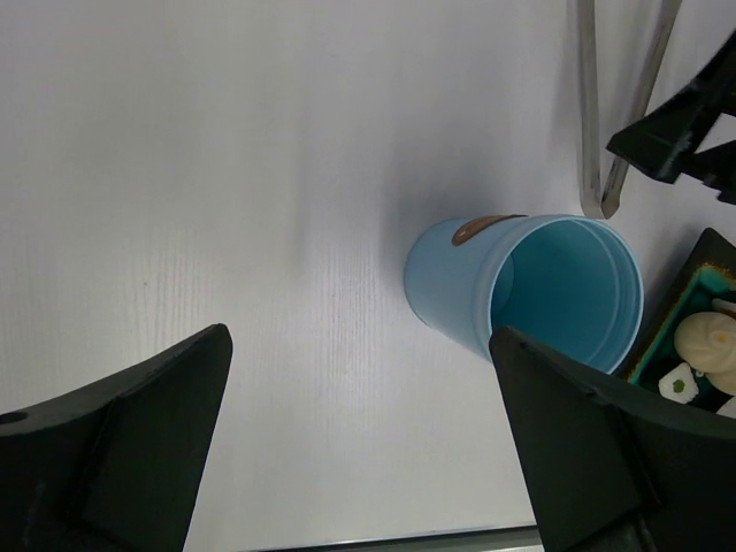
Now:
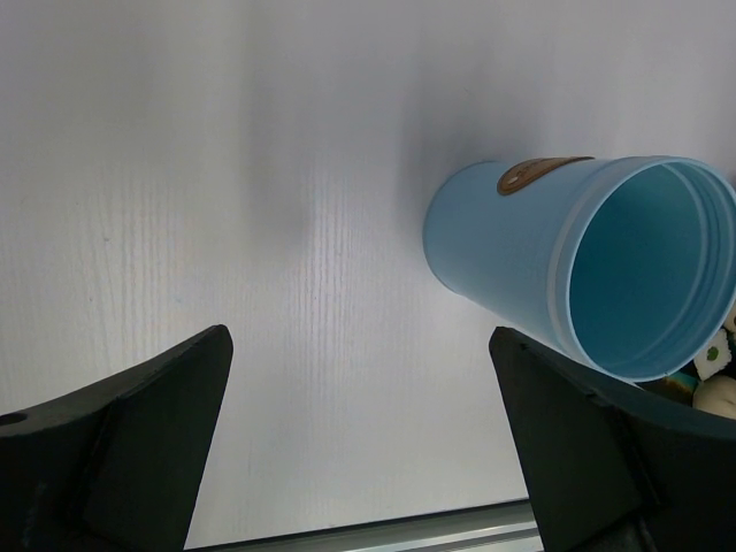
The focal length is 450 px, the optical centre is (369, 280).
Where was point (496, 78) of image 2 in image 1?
[460, 151]
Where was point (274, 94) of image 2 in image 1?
[279, 170]
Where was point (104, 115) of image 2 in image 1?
[149, 189]
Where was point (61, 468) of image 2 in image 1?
on the gripper
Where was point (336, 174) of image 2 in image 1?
[329, 230]
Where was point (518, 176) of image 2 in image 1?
[466, 230]
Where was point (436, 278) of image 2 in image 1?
[416, 316]
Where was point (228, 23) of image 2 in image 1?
[244, 119]
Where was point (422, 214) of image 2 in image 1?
[402, 262]
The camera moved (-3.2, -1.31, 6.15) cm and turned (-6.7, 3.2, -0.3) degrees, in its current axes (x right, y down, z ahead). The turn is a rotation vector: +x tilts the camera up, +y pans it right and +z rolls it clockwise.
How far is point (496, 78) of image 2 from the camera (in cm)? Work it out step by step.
Same point in image 1: (460, 151)
Lens distortion: small
With the camera's turn undone = (460, 151) rotated by (6.7, -3.2, 0.3) degrees = (438, 94)
Shift in x = 438 - 496 = -58 px
Pixels from centre = 438 - 369 = 69 px
Depth = (focal length * move right - pixels from centre * move ahead) / shift = (450 * (-3.2) - 69 * 6.15) / (-58) = (-1440 - 424.35) / (-58) = -1864.35 / (-58) = 32.1 cm
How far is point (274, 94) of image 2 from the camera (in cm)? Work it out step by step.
Same point in image 1: (279, 170)
Lens distortion: small
With the camera's turn undone = (279, 170) rotated by (6.7, -3.2, 0.3) degrees = (249, 110)
Shift in x = 249 - 274 = -25 px
Pixels from centre = 249 - 369 = -120 px
Depth = (focal length * move right - pixels from centre * move ahead) / shift = (450 * (-3.2) - (-120) * 6.15) / (-25) = (-1440 - (-738)) / (-25) = -702 / (-25) = 28.1 cm
